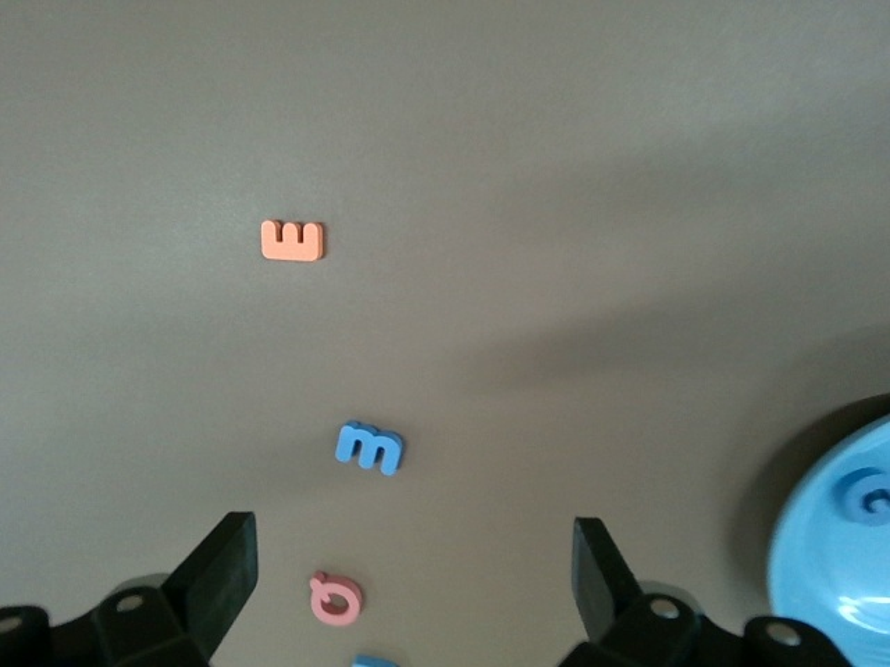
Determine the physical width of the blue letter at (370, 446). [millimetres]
Approx. 26 mm
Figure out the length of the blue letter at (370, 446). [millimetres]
Approx. 37 mm
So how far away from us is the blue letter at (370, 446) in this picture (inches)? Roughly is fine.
Approx. 12 in
